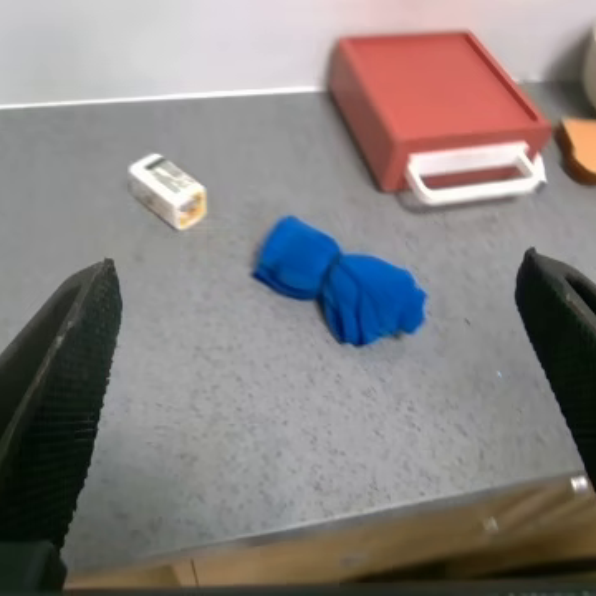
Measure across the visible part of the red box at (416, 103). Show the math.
Real size: about 21.1 cm
Opposite edges: (346, 120), (512, 81)
Size in pixels = sqrt((512 - 346)^2 + (120 - 81)^2) = 171 px
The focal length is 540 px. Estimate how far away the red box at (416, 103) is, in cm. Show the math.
Depth = focal length * real size / size in pixels = 540 * 21.1 / 171 = 66.6 cm
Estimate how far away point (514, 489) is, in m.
0.446
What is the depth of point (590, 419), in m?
0.093
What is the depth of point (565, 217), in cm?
63.5
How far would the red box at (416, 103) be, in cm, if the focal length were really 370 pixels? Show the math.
Depth = focal length * real size / size in pixels = 370 * 21.1 / 171 = 45.7 cm
